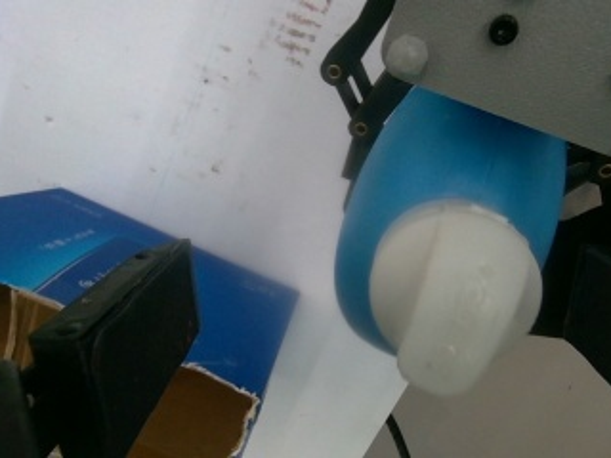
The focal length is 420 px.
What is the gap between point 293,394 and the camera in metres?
0.429

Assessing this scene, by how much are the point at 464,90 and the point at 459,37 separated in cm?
1.1

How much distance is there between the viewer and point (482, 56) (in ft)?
0.262

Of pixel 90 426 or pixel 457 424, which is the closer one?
pixel 90 426

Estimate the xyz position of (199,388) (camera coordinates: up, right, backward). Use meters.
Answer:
(-0.138, -0.091, -0.366)

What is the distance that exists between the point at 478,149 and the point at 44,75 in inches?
16.06

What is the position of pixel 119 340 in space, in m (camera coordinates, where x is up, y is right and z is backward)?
(-0.019, -0.031, -0.072)

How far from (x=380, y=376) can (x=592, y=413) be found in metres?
1.136

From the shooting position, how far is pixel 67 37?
37.2 cm

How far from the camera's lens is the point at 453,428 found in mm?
1216

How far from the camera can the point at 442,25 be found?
7.9 centimetres

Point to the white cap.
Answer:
(457,298)

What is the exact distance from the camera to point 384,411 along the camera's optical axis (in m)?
0.420

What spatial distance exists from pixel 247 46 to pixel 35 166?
227 millimetres

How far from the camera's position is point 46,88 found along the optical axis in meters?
0.384

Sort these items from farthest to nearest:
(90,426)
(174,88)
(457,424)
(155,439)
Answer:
(457,424) → (174,88) → (155,439) → (90,426)

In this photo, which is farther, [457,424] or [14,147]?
[457,424]

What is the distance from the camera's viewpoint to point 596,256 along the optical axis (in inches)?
3.16
